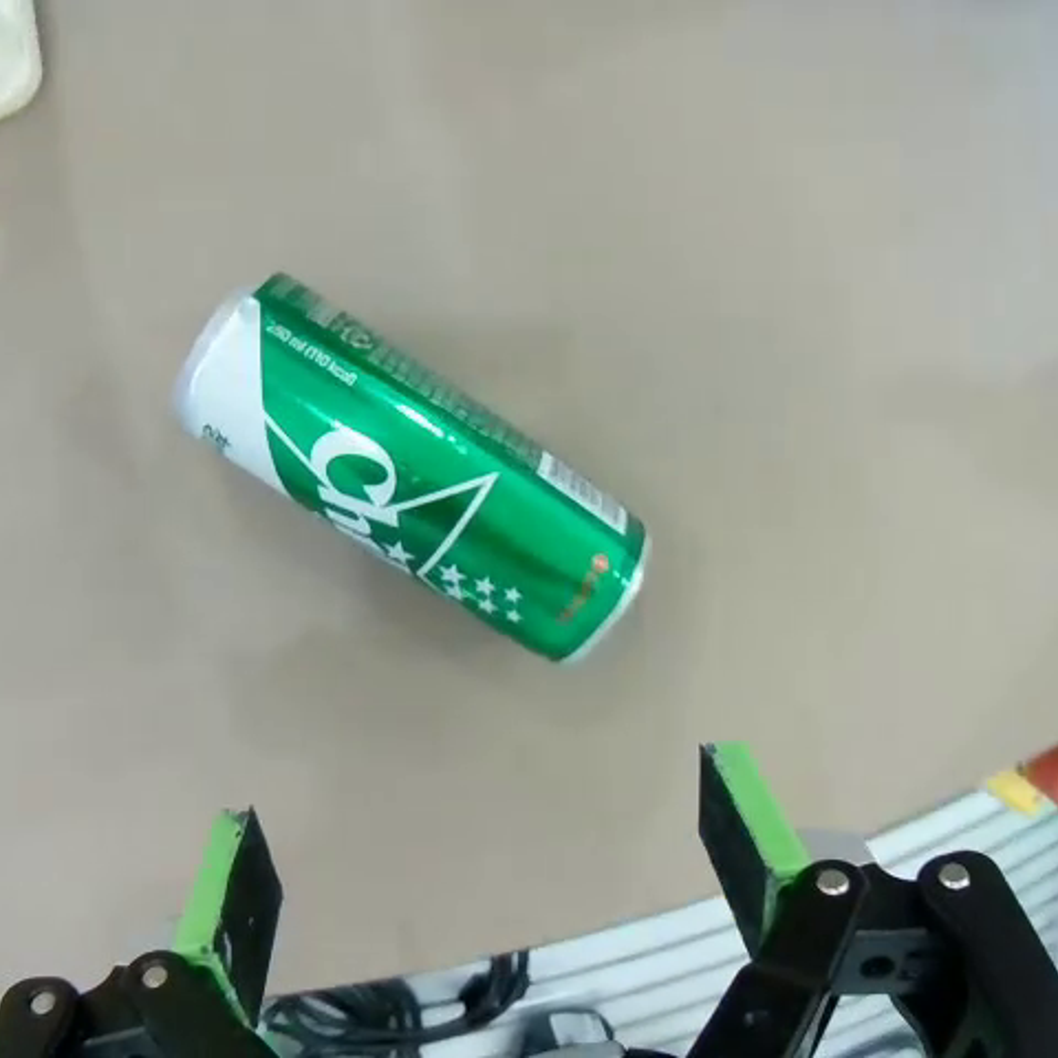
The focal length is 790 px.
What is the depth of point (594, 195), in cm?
24.9
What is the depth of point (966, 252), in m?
0.263
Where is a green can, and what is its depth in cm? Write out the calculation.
Position in the image: (408, 470)
Endpoints: (205, 331), (625, 611)
Size in the image = √((625 − 205)² + (611 − 331)²) = 505 px
Actual size ≈ 13.8 cm
Distance from the camera = focal length × actual size / size in the image = 790 × 13.8 / 505 = 21.6 cm
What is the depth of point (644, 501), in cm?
27.4
